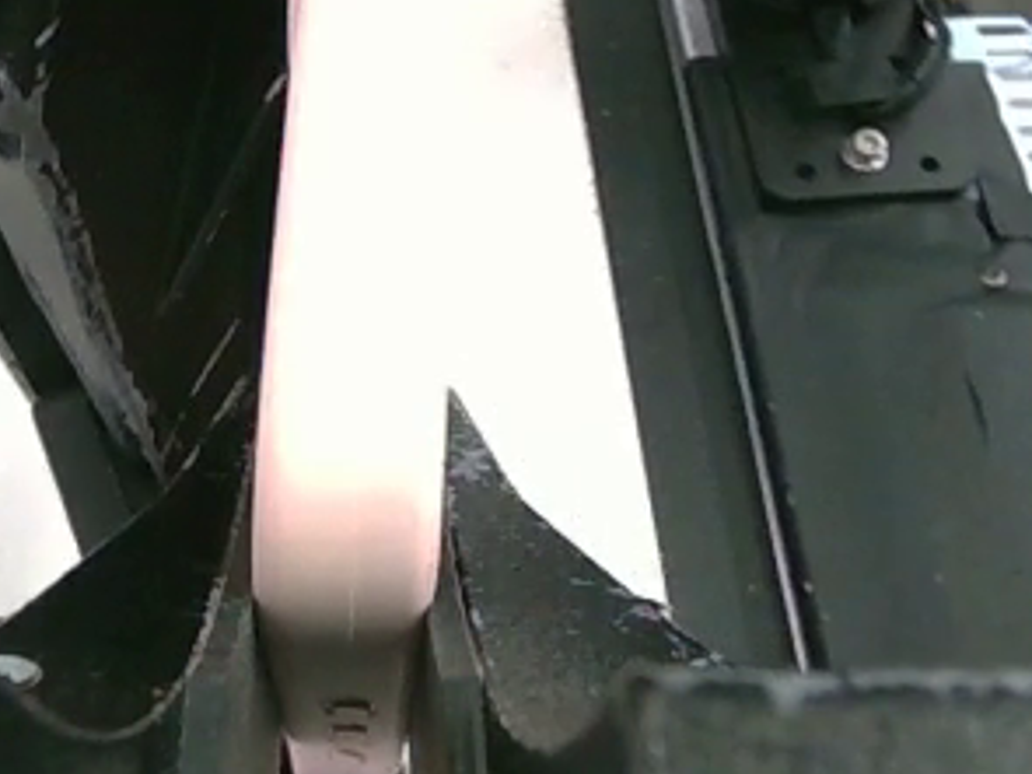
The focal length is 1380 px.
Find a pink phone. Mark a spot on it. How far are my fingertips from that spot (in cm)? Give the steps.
Where the fingertips would meet: at (348, 414), depth: about 14.9 cm
Pink phone: at (351, 401), depth: about 9.0 cm
Ahead = object depth - fingertip depth = 9.0 - 14.9 = -5.9 cm
Right of the fingertips: about 0.1 cm
Down from the fingertips: about -0.8 cm
Distance = sqrt(ahead^2 + right^2 + down^2) = sqrt((-5.9)^2 + 0.1^2 + (-0.8)^2) = 6.0 cm
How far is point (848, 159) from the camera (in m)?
0.433
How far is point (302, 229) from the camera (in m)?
0.094
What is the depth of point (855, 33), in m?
0.452
